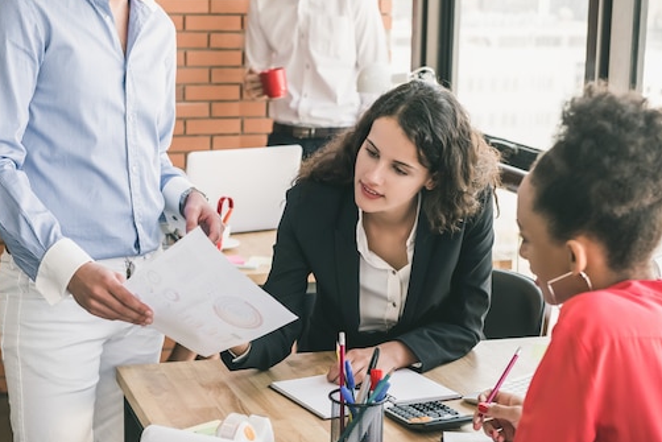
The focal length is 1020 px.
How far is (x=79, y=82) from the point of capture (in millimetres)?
2138

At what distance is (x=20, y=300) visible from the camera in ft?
7.14

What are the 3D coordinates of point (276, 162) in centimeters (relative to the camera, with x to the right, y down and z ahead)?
(-20, -21, 364)

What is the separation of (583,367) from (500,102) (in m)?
3.46

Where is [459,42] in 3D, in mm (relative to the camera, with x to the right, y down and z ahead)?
(615, -852, 4893)

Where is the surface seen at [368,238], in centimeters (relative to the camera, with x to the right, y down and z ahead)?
(8, 4, 227)

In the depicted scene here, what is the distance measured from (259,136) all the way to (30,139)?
2.55 m

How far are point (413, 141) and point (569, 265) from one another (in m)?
0.85

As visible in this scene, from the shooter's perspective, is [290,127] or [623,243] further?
[290,127]

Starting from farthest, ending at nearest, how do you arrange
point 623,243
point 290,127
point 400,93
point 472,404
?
point 290,127 > point 400,93 > point 472,404 > point 623,243

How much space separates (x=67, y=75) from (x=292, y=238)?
0.59 metres

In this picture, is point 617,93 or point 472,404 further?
point 472,404

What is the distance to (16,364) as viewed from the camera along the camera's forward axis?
85.5 inches

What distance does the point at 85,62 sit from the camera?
2143 millimetres

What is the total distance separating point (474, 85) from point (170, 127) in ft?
8.36

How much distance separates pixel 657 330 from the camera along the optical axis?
125 centimetres

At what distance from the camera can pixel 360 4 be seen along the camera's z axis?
434 centimetres

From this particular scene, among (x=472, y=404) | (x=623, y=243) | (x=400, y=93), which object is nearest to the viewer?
(x=623, y=243)

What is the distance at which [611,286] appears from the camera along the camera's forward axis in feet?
4.52

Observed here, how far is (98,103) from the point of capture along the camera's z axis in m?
2.17

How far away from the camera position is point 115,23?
2269 mm

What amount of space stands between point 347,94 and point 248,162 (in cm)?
97

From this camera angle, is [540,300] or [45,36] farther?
[540,300]
